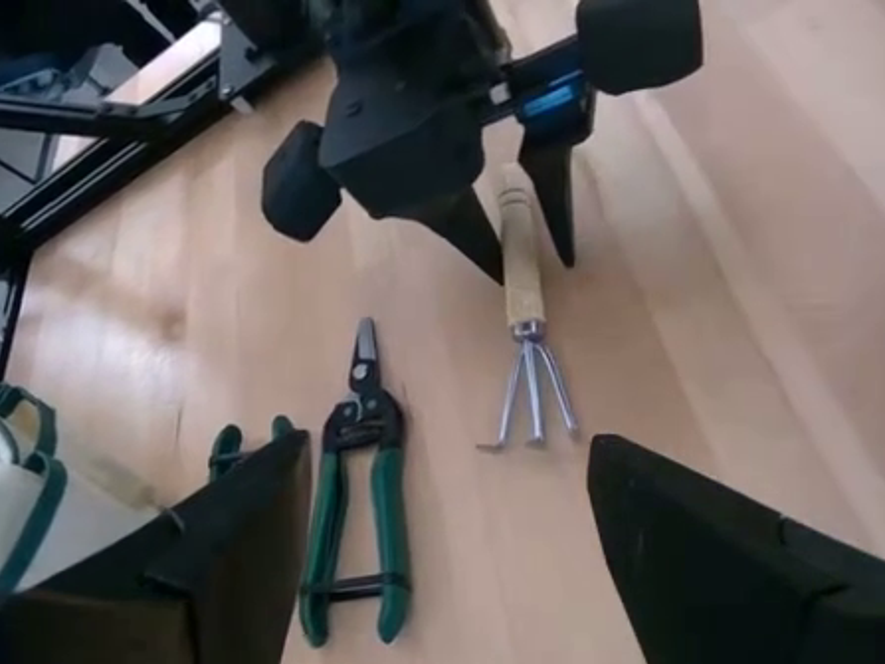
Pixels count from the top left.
Reaching the shears seen at (391,520) means the fingers travel 1.4 centimetres left, 11.6 centimetres down and 14.9 centimetres forward.
